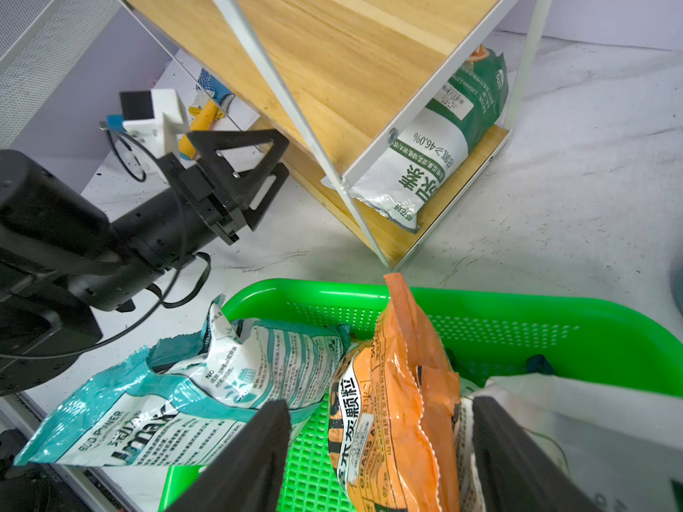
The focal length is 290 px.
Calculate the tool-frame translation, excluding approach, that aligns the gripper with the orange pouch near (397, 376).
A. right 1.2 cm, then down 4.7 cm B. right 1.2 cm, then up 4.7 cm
A
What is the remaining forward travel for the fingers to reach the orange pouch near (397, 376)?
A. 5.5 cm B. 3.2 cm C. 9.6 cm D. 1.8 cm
A
